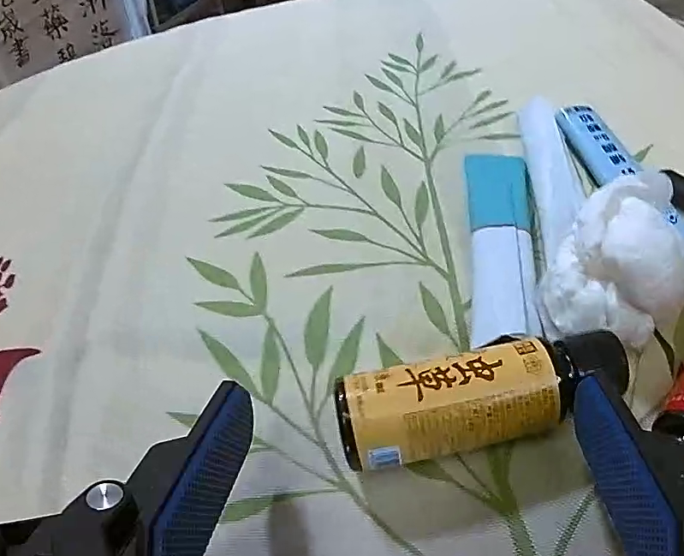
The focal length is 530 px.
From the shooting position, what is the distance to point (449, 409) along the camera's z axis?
113 mm

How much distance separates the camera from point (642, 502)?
2.84 inches

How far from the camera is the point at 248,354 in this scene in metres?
0.155

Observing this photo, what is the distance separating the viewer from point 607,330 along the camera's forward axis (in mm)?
124

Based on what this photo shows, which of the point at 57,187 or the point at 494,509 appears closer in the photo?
the point at 494,509

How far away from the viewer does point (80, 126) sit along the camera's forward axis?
10.57 inches

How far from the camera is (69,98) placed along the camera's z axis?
29.8 centimetres

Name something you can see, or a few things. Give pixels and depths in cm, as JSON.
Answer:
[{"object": "yellow-labelled bottle", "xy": [453, 407], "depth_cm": 11.3}, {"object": "white tissue wad", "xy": [620, 261], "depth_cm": 11.9}]

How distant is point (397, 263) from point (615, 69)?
171mm

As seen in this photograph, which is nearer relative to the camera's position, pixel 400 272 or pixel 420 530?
pixel 420 530

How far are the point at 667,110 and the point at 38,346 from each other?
28.4 cm

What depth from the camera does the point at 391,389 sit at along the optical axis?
11.6 cm

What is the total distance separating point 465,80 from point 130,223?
16.8cm

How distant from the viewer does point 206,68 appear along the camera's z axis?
0.286 metres

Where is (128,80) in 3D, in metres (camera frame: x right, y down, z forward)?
(-0.137, -0.120, 0.294)

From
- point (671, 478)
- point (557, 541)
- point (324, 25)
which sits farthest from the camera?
point (324, 25)

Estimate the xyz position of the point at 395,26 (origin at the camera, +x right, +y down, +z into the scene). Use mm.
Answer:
(29, -151, 290)

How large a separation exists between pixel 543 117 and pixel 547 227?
0.057 meters
